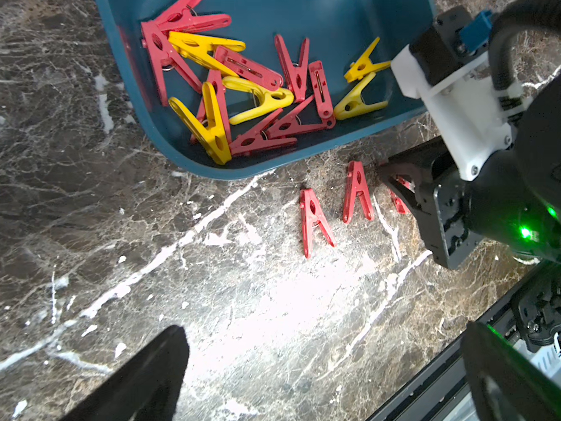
The hand is nearer to either the yellow clothespin @ <363, 65> or the red plastic clothespin @ <354, 183>, and that one is the red plastic clothespin.
